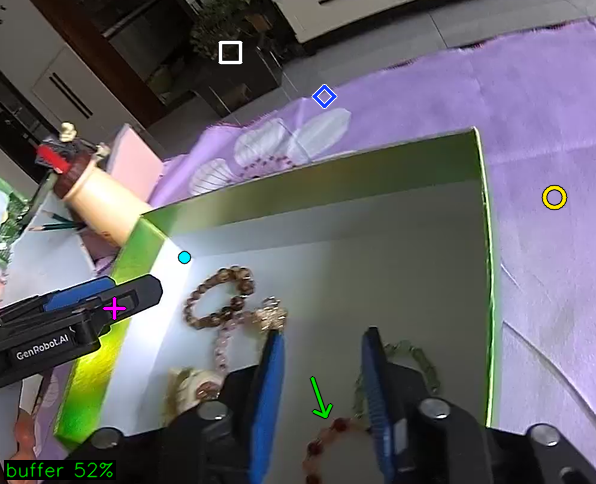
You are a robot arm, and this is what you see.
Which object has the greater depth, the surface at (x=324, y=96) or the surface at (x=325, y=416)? the surface at (x=324, y=96)
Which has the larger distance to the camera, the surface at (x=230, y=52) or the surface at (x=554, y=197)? the surface at (x=230, y=52)
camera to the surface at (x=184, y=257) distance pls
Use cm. roughly 34.1 centimeters
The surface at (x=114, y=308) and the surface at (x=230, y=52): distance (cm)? roughly 179.8 centimeters
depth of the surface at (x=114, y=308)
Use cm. roughly 17.8 centimeters
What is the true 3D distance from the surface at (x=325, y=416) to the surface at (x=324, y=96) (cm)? roughly 34.8 centimeters
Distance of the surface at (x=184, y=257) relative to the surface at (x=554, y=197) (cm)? roughly 31.1 centimeters
